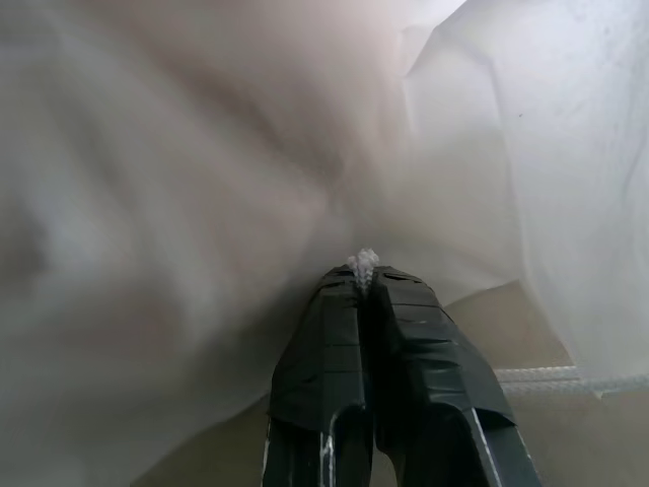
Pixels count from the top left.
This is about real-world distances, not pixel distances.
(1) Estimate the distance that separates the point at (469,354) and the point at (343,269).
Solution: Approximately 2.9 cm.
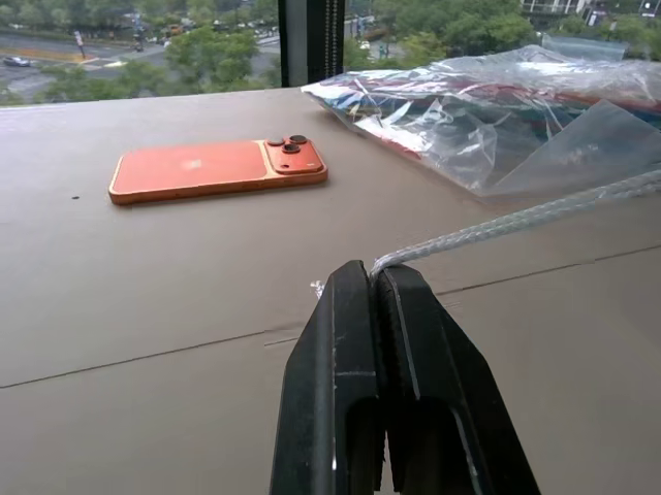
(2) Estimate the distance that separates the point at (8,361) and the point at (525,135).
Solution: Approximately 39.1 cm.
